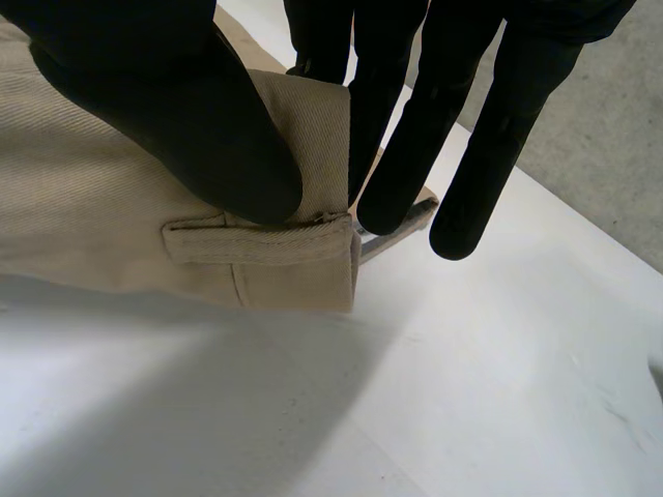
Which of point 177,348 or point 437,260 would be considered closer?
point 177,348

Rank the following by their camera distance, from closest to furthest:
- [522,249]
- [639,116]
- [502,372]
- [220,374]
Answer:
[220,374] → [502,372] → [522,249] → [639,116]

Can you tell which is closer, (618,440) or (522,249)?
(618,440)

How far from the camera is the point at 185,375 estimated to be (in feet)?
0.53

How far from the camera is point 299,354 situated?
19.3cm

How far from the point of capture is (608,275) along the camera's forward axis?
44.9 cm

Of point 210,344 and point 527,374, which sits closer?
point 210,344

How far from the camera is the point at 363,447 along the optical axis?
0.17 metres

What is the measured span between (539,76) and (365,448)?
0.500 ft

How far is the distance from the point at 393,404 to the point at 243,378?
0.242ft

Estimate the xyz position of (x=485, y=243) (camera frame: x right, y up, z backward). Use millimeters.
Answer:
(140, 1, -363)

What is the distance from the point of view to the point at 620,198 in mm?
554

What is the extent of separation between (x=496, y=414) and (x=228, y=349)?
0.15 meters

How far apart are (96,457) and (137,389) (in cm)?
2.5

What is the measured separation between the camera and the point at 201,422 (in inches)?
5.96

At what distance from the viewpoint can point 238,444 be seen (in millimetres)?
152

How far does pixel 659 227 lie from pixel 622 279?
0.482 feet

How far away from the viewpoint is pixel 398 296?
256mm

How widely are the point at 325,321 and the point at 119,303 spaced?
0.322 ft

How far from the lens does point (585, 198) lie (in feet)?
1.90

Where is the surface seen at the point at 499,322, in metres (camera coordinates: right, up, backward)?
(0.120, -0.054, -0.284)

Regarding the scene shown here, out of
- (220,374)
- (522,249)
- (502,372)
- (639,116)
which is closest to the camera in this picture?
(220,374)

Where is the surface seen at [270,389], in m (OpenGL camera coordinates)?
(-0.024, -0.061, -0.173)
